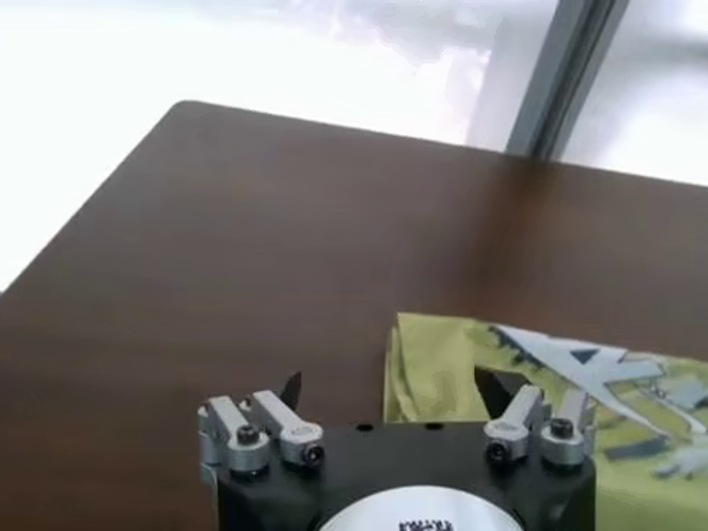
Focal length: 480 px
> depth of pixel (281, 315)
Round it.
around 33cm
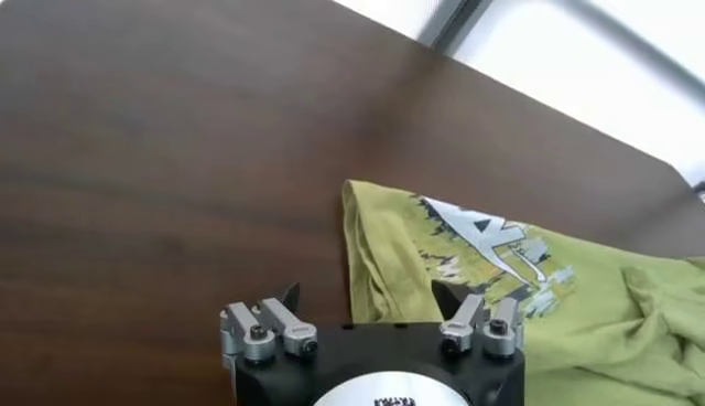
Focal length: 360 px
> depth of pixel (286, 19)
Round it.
around 36cm
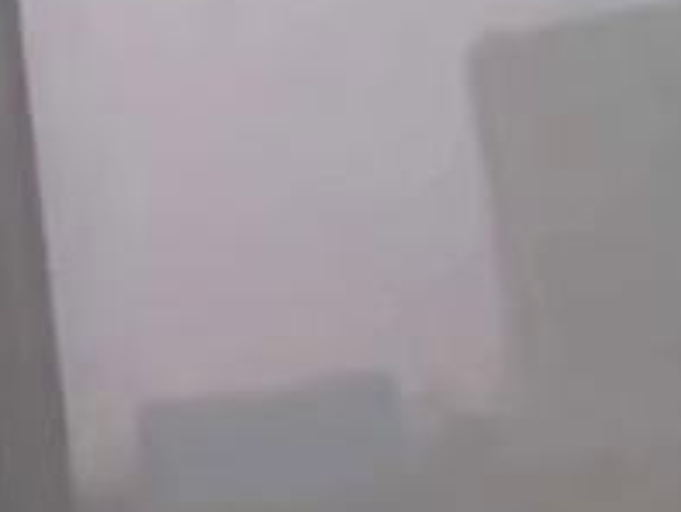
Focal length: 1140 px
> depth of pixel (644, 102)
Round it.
around 93cm
